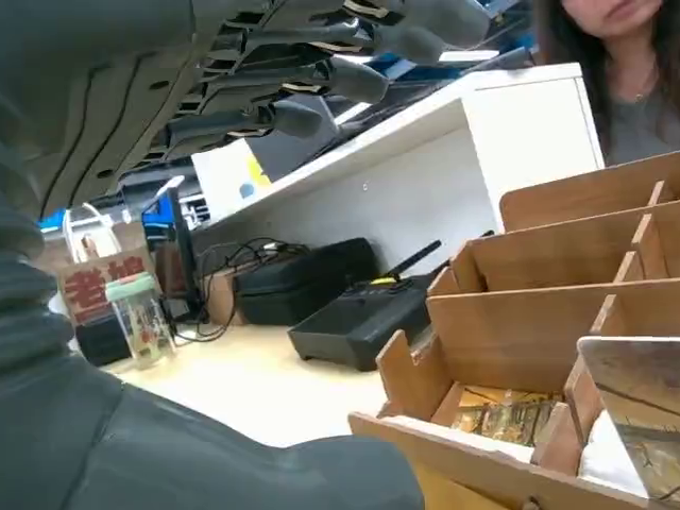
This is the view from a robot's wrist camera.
Operator: The surface at <616, 461> closer than 7 centimetres to the lens? Return a boolean.
Robot: False
Operator: The surface at <429, 478> closer than 10 centimetres to the lens? Return a boolean.
Robot: False
Operator: The surface at <205, 404> closer than 100 centimetres to the lens? Return a boolean.
Robot: True
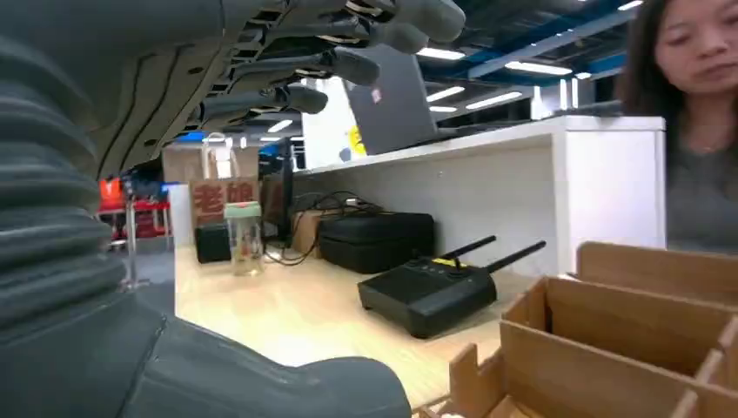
Operator: The surface at <330, 351> closer than 18 centimetres to the lens? Return a boolean.
Robot: False
